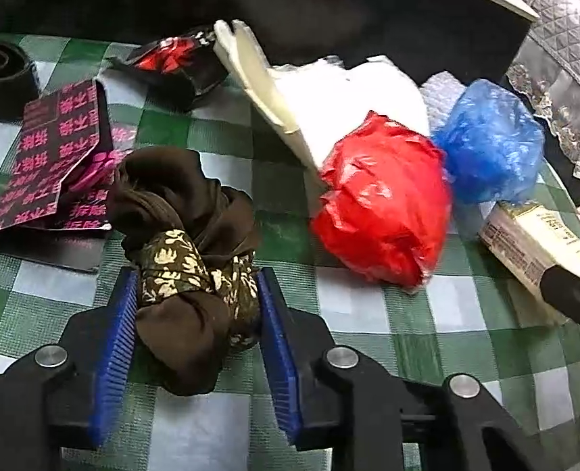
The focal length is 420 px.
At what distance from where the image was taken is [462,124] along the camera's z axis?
183 mm

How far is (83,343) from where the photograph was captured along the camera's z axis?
7.8cm

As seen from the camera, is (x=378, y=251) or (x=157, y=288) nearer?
(x=157, y=288)

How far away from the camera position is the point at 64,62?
0.663 ft

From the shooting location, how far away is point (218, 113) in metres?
0.216

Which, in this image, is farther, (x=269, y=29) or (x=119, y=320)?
(x=269, y=29)

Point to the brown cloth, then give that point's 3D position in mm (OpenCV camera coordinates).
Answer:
(186, 268), at (-26, 9, 104)

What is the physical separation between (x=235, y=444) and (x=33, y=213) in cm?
10.4

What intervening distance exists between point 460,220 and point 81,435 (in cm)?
21.6

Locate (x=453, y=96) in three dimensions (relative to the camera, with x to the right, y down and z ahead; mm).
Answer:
(108, -83, 243)

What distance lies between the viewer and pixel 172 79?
0.196m

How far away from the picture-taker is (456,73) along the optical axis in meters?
0.277

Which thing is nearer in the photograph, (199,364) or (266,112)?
(199,364)

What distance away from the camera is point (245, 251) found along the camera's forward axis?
120 millimetres

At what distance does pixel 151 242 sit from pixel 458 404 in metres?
0.085

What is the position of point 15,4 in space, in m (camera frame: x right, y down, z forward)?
(-0.168, -0.144, 0.190)

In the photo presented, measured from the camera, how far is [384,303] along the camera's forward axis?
0.179 meters

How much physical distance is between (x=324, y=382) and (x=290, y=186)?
133mm
